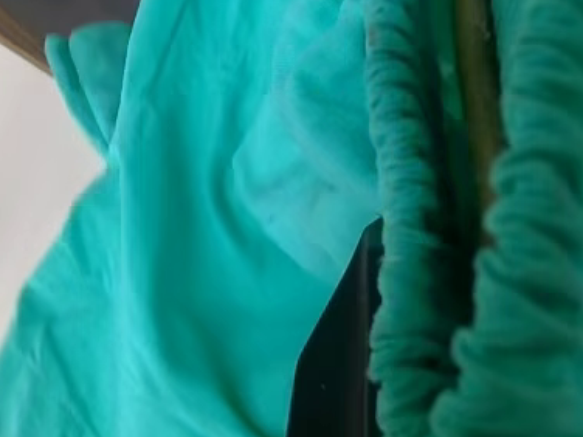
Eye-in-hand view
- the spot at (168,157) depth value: 0.199m.
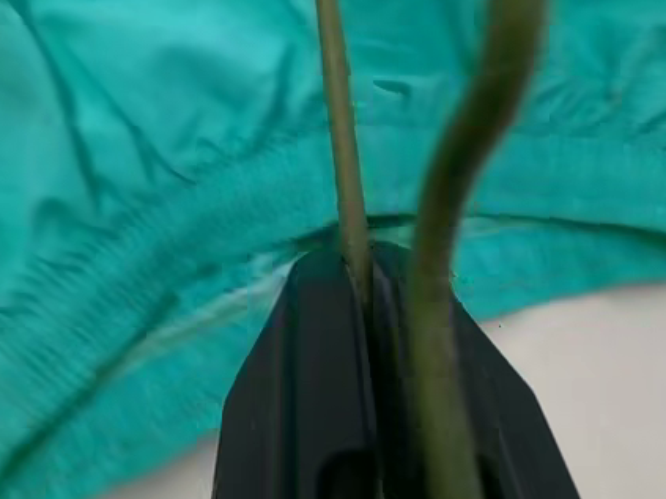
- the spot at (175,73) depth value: 0.127m.
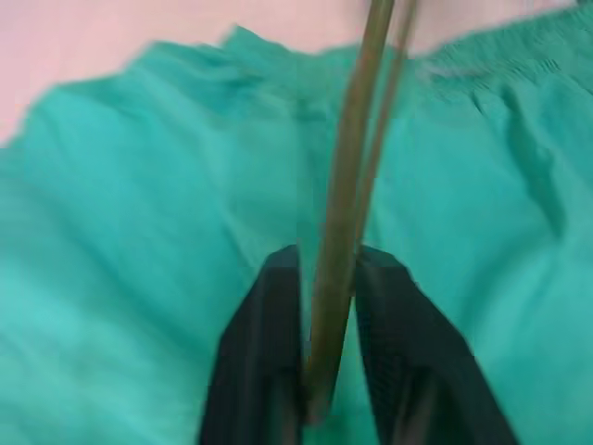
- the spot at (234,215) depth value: 0.174m.
